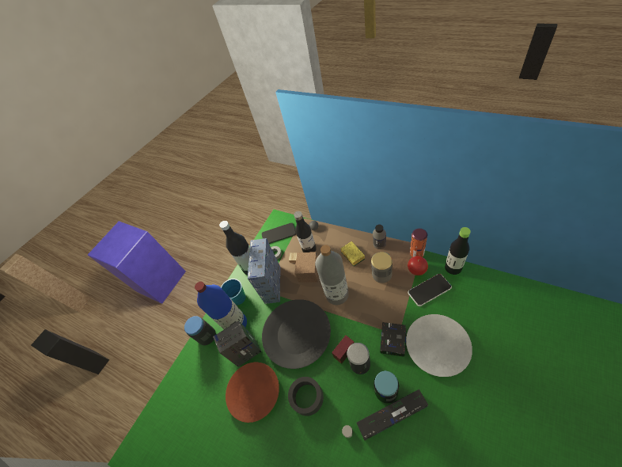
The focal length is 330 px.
I want to know how far the box seen at (264, 271) is from the camera. (Unit: mm)
=> Looks like 1125 millimeters.
What is the distance between the camera and the phone seen at (429, 290), in mm?
=> It's roughly 1191 millimeters from the lens.
Looking at this photo, is the plate seen at (252, 392) or the spot at pixel (137, 252) farther from where the picture was taken?
=> It's the spot at pixel (137, 252).
Not the pixel distance, the real one: how far is the spot at pixel (295, 331) from the plate seen at (252, 392), in mm?
=> I'd say 241 millimeters.
Compute the norm of the vector from the box seen at (264, 271) to the spot at pixel (183, 215). (Unit: mm)
=> It's about 1749 millimeters.
dist the phone seen at (429, 290) to the bottle seen at (458, 252), in mm?
=> Around 175 millimeters.
Say the depth of the bottle seen at (458, 252). (Unit: mm)
=> 1107 millimeters.
